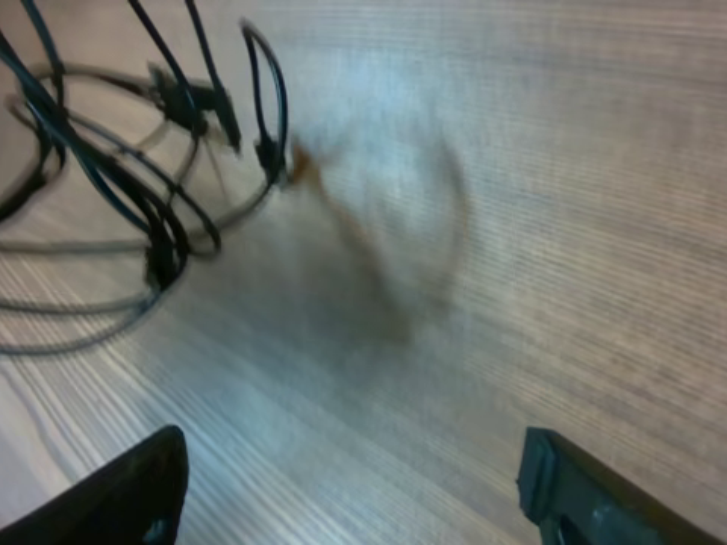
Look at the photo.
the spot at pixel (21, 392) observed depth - 0.418 m.
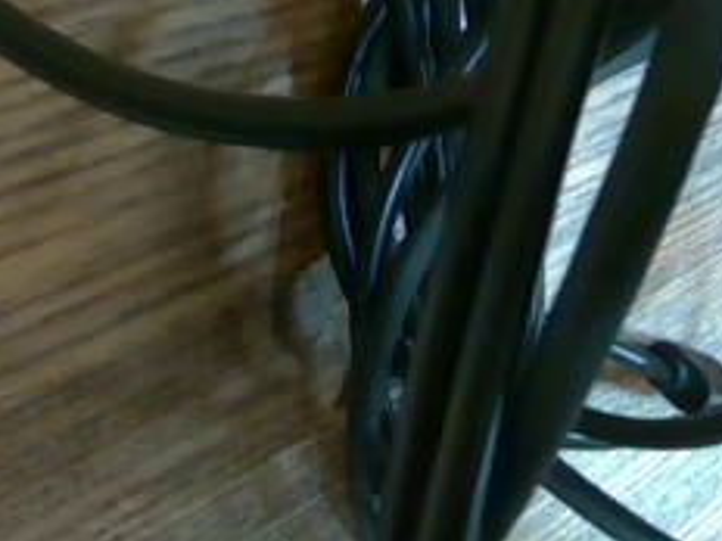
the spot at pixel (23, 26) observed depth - 0.100 m.
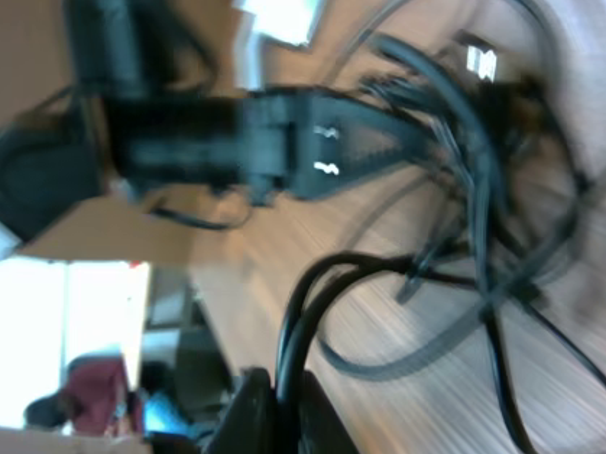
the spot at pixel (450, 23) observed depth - 0.315 m.
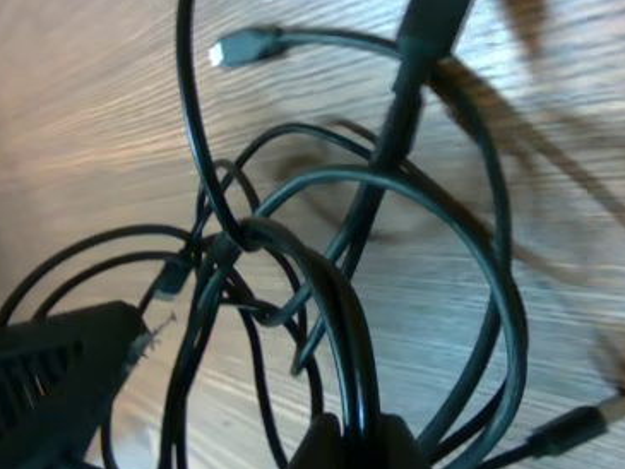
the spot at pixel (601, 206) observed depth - 0.134 m.
